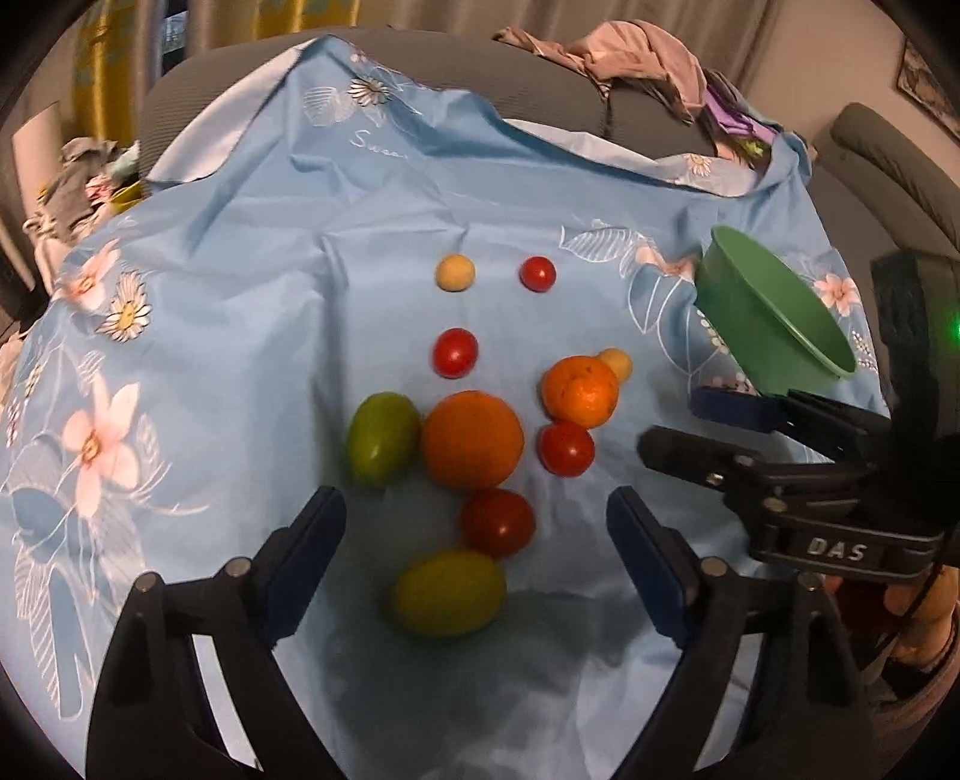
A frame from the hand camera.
The green tomato seen at (382, 436) is roughly 0.031 m across.
The segment joining the green tomato seen at (382, 436) and the yellow-green tomato seen at (449, 592) has a length of 0.069 m.
From the lens, the blue floral cloth seen at (252, 252) is about 0.209 m away.
